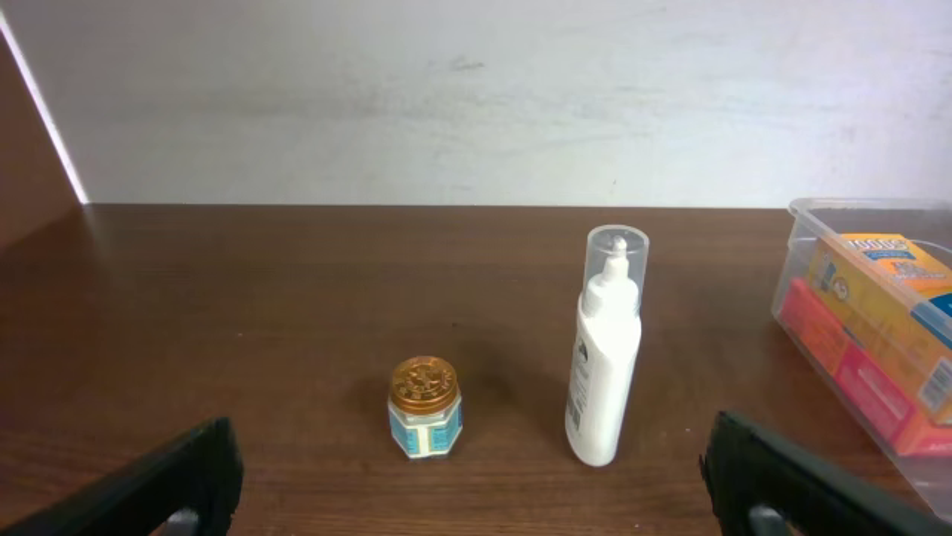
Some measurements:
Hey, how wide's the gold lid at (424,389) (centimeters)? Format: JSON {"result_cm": 3.8}
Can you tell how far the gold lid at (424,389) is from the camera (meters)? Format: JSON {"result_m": 0.273}
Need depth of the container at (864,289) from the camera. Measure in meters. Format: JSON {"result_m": 0.309}
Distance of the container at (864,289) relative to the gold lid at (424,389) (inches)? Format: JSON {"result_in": 11.4}
